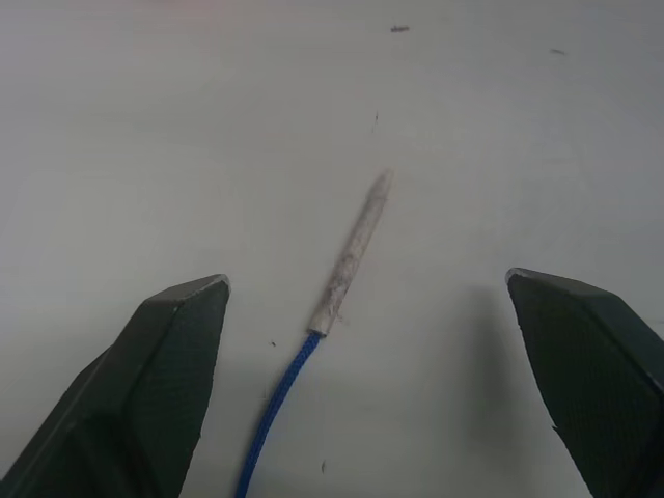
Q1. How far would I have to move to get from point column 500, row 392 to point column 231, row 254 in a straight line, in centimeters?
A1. Roughly 8 cm in a straight line.

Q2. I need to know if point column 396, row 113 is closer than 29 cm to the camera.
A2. yes

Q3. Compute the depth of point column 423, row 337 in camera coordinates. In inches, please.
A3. 4 in, roughly.

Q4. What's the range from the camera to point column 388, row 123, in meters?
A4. Roughly 0.14 m from the viewpoint.

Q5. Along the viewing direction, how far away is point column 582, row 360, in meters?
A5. 0.07 m, roughly.

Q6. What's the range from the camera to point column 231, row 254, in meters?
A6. Its depth is about 0.11 m.

